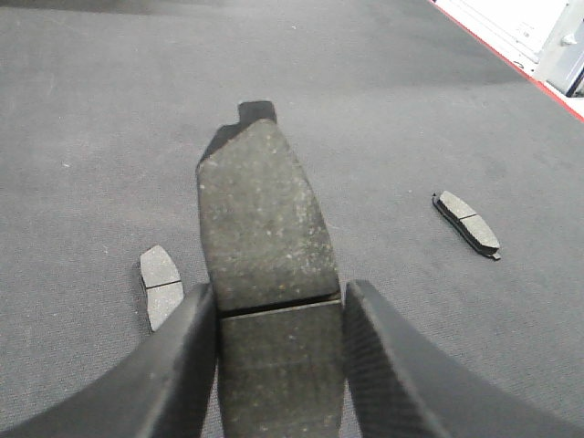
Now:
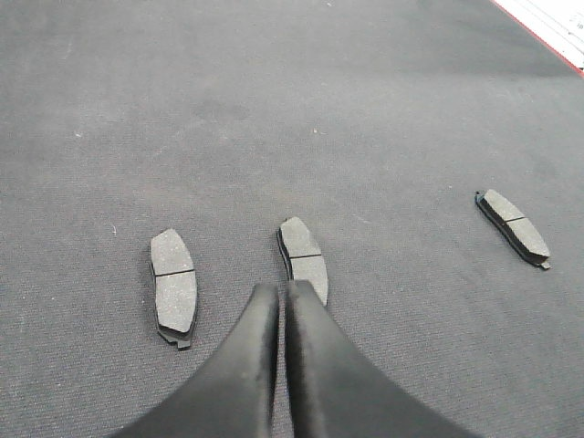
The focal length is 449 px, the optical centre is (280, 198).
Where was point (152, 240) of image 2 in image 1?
[141, 257]
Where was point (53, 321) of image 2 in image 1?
[56, 335]
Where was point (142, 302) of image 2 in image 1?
[136, 312]
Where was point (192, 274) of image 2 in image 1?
[179, 284]
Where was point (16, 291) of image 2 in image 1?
[21, 310]
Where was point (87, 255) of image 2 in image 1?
[82, 274]
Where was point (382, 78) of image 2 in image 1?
[345, 94]
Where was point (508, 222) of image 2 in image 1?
[462, 219]
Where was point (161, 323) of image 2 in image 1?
[153, 329]
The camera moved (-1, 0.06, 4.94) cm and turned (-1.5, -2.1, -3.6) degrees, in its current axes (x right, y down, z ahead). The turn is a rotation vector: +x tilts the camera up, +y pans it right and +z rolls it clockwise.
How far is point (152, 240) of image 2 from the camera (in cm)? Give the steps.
Match in image 1: (141, 257)
Lens distortion: small
With the camera's turn undone = (141, 257) rotated by (1.5, 2.1, 3.6) degrees = (156, 236)
Disparity in x = 156 - 152 = 4 px, too small to triangulate
Depth ≈ 39.8 cm
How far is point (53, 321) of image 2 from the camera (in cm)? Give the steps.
Match in image 1: (56, 335)
Lens distortion: small
With the camera's turn undone = (56, 335) rotated by (1.5, 2.1, 3.6) degrees = (70, 307)
Disparity in x = 70 - 53 = 17 px
Pixels from centre = 70 - 280 = -210 px
Depth = (focal length × move right - pixels from centre × move ahead) / disparity = (449 × (-1) - (-210) × 4.94) / 17 = (-449 - (-1037.4)) / 17 = 588.4 / 17 = 34.6 cm
